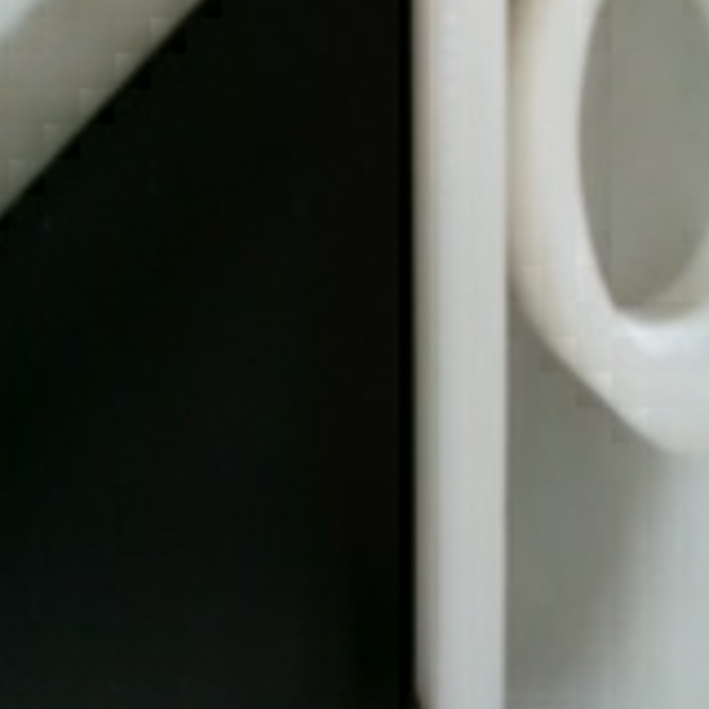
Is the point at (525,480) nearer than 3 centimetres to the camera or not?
no

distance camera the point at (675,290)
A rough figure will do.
approximately 7 centimetres

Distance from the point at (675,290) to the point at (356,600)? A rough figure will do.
approximately 5 centimetres

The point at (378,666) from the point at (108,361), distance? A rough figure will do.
approximately 4 centimetres

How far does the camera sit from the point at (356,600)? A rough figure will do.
approximately 10 centimetres

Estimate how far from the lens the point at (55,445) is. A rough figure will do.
approximately 9 centimetres

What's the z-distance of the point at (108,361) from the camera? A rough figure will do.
approximately 9 centimetres

